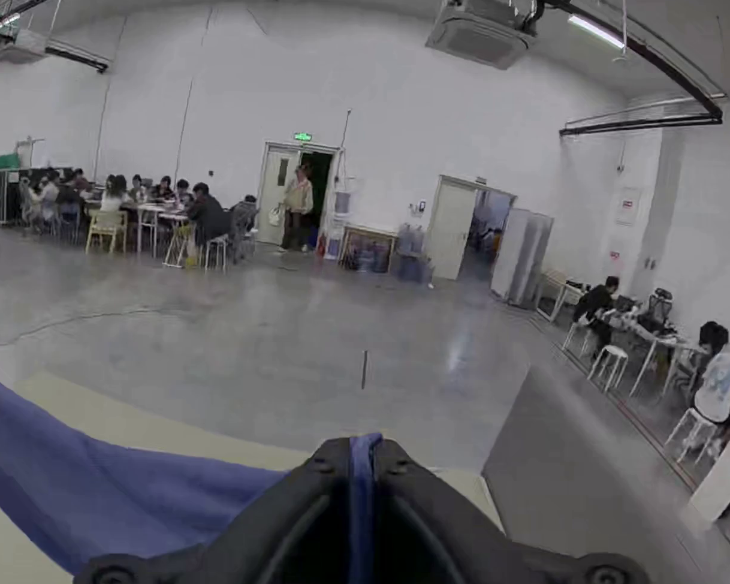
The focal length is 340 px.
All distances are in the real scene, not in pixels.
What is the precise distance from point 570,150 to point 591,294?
4199mm

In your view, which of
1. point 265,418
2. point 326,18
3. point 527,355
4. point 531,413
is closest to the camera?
point 531,413

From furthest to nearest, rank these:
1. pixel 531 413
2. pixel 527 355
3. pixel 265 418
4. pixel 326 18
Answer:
pixel 326 18, pixel 527 355, pixel 265 418, pixel 531 413

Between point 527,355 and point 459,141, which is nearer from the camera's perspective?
point 527,355

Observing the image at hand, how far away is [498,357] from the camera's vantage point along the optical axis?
376.4 centimetres

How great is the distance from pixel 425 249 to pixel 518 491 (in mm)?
6345

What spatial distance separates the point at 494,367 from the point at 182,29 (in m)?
8.802

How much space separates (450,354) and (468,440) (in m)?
1.447

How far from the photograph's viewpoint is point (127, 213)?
14.812ft

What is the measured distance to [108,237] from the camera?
455.5 cm

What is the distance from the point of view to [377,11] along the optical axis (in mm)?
5513

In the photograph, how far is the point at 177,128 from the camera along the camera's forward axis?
6.101m

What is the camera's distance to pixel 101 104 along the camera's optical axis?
5735mm

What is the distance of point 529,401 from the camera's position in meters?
1.000

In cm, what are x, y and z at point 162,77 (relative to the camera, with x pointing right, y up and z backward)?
(-444.7, 481.5, -571.3)

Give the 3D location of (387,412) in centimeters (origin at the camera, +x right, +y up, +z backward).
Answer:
(16.3, -85.9, -233.8)

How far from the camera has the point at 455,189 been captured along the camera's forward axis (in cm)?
666.5

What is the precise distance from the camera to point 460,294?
623.1 cm

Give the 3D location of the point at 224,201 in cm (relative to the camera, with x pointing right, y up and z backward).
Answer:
(-294.3, 191.6, -663.3)

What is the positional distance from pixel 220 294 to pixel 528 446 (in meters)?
3.663

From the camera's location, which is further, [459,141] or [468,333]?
[459,141]

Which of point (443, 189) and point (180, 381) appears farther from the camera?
point (443, 189)

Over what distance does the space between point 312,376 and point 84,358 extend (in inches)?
71.77
